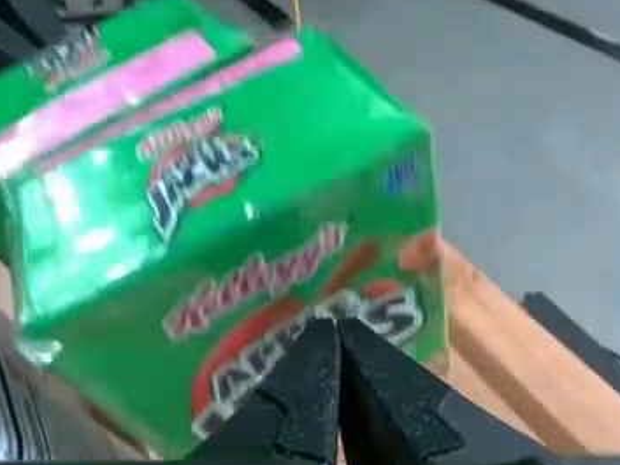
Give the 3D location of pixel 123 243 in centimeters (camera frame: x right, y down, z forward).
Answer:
(-3.0, 0.2, 8.9)

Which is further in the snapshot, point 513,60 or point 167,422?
point 513,60

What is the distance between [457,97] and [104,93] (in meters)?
1.859

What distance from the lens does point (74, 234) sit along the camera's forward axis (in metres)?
0.091

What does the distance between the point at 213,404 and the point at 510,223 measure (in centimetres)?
147.6

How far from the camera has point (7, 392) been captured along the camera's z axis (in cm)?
12.2

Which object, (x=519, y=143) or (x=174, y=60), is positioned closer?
(x=174, y=60)

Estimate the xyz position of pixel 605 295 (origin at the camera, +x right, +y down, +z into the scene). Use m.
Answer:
(0.665, 0.143, 1.305)

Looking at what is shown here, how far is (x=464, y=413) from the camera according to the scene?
0.225 feet

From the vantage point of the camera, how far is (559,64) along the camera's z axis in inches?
72.92

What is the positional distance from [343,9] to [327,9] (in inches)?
2.85

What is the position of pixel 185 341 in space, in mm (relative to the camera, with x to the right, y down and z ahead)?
(-22, 19, 100)

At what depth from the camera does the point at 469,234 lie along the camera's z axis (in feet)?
4.905

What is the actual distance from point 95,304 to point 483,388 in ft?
0.462

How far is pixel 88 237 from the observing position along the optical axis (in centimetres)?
9.1

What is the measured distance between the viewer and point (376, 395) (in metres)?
0.074

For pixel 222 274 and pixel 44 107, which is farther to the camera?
pixel 44 107

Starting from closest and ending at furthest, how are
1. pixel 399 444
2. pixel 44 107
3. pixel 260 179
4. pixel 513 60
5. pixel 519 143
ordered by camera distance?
1. pixel 399 444
2. pixel 260 179
3. pixel 44 107
4. pixel 519 143
5. pixel 513 60

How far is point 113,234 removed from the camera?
0.296 ft

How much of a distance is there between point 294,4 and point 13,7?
2442 millimetres

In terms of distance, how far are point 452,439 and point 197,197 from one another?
5.3 centimetres

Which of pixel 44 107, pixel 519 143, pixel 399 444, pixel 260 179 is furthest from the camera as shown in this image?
pixel 519 143

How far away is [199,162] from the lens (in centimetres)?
9.6
